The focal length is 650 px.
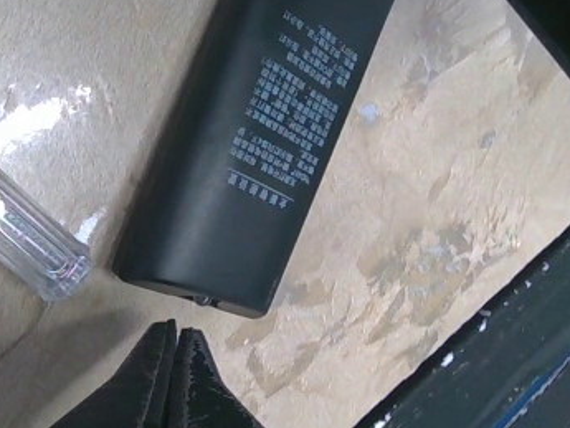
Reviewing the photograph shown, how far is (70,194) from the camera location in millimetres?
138

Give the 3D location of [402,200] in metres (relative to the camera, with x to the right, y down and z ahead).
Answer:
(0.038, -0.004, 0.220)

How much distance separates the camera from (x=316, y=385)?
0.21 m

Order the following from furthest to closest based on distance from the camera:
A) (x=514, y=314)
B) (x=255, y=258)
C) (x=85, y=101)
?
(x=514, y=314) → (x=255, y=258) → (x=85, y=101)

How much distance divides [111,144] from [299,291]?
0.08 metres

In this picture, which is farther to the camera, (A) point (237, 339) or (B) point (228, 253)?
(A) point (237, 339)

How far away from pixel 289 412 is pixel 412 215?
78 mm

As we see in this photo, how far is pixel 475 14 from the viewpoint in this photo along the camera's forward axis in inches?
8.75

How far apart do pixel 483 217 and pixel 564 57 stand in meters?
0.12

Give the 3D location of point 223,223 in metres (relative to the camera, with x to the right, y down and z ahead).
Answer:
(-0.014, 0.002, 0.149)

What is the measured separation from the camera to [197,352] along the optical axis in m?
0.12

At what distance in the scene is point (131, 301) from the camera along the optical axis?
0.510 ft

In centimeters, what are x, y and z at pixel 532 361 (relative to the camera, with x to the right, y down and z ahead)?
(11.3, 6.8, 30.7)

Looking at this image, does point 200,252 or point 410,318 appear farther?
point 410,318

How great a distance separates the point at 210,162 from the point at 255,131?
0.01 meters

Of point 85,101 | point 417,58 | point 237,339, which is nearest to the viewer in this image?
point 85,101

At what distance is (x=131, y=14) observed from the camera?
0.14 m

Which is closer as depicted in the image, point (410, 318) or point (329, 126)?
point (329, 126)

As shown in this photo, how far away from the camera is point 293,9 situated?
5.85 inches

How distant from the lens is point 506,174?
0.857 ft

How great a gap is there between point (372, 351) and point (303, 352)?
36mm

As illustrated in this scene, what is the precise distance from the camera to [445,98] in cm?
22.3

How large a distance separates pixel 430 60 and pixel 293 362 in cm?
10.5
